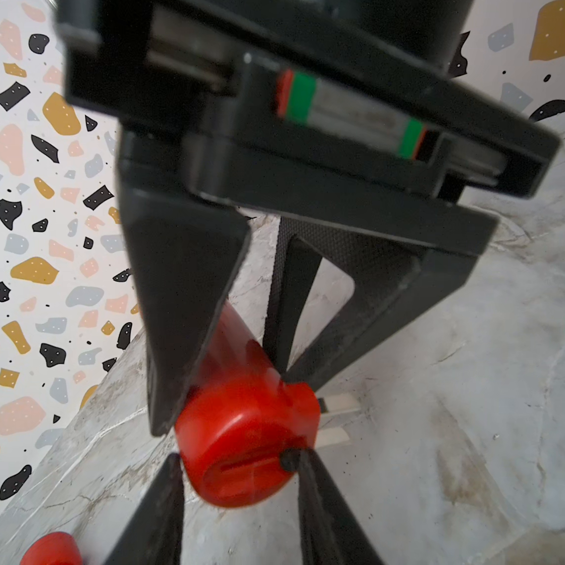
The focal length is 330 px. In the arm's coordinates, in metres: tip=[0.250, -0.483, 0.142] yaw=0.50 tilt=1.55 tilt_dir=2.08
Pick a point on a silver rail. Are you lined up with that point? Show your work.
Silver rail: pixel (351, 112)
Going straight down, the gripper lands at: (240, 468)
Gap right in the image ~ 0.065 m
Gap up in the image ~ -0.005 m (measured parallel to the ground, though from here the point appears above the landing spot)
Image right, in the arm's axes = (cos(yaw), sin(yaw)) = (cos(0.50), sin(0.50)) = (0.878, 0.479)
Image up, in the arm's axes = (-sin(yaw), cos(yaw)) = (-0.479, 0.878)
Move = gap right * image right + gap up * image up = 0.065 * (0.878, 0.479) + (-0.005) * (-0.479, 0.878) = (0.059, 0.027) m
New position = tip + move = (0.250, -0.483) + (0.059, 0.027) = (0.309, -0.456) m
Length of the move = sqrt(0.059**2 + 0.027**2) = 0.065 m
Lined up (within 0.02 m)? 0.065 >= 0.02, so no
